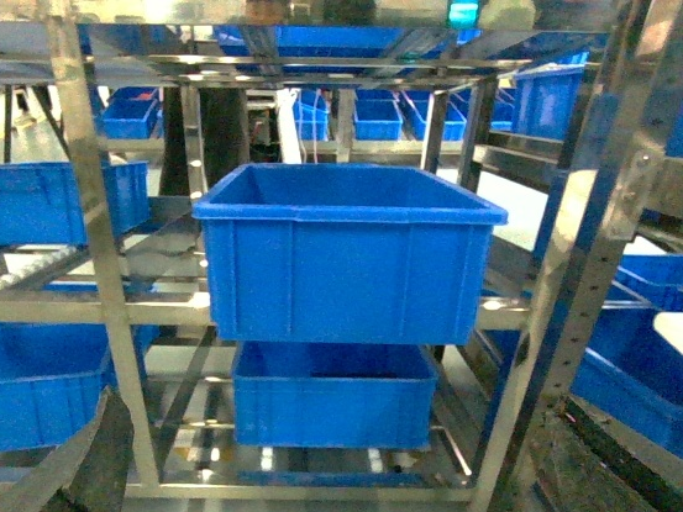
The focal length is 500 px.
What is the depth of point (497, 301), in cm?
79.1
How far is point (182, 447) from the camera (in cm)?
139.9
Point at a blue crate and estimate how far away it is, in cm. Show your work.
Position in the image: (325, 252)
Endpoints: (207, 250), (486, 256)
Size in pixels = sqrt((486 - 207)^2 + (256 - 250)^2) = 279 px
Actual size ≈ 32.3 cm
Distance from the camera = focal length * actual size / size in pixels = 500 * 32.3 / 279 = 57.9 cm
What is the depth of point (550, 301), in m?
0.76
